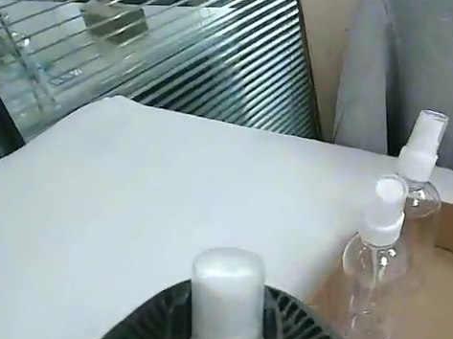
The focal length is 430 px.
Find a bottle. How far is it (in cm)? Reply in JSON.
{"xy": [374, 259], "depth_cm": 25.0}
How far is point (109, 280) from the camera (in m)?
0.41
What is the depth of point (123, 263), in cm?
42.0
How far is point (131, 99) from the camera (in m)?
0.78
